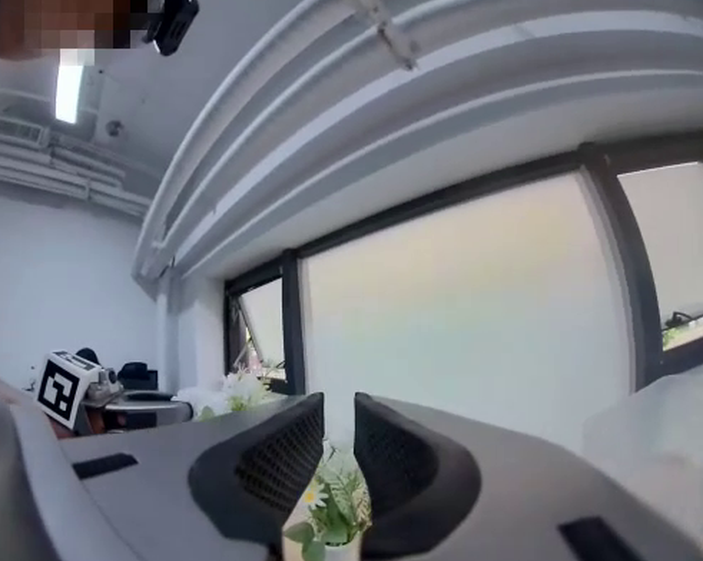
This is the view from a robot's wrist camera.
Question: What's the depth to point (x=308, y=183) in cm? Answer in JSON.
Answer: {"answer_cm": 95.1}

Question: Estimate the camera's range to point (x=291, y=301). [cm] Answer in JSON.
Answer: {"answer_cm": 125.5}

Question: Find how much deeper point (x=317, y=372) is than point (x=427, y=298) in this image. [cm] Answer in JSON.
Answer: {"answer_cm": 28.8}

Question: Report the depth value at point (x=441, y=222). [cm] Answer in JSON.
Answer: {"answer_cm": 92.7}

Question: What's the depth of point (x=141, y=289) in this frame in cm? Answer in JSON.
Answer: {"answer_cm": 151.4}

